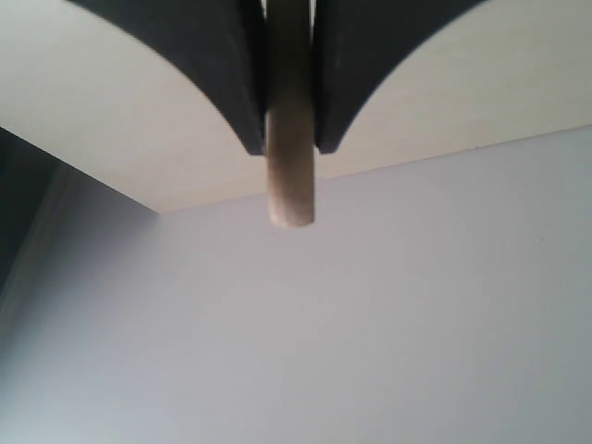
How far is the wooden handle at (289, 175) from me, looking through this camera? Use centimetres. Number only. 9.3
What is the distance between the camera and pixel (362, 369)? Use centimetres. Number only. 50.3
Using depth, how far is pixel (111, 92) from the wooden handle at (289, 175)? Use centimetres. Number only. 55.8
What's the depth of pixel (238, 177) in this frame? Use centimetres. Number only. 71.4
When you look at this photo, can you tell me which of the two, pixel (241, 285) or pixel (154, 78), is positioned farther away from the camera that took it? pixel (241, 285)
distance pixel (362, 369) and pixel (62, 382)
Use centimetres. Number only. 64.7
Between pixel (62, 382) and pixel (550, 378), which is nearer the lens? pixel (550, 378)
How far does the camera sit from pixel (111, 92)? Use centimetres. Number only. 57.1
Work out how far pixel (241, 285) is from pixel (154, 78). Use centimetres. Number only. 30.8
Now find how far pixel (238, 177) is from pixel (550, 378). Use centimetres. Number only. 49.7
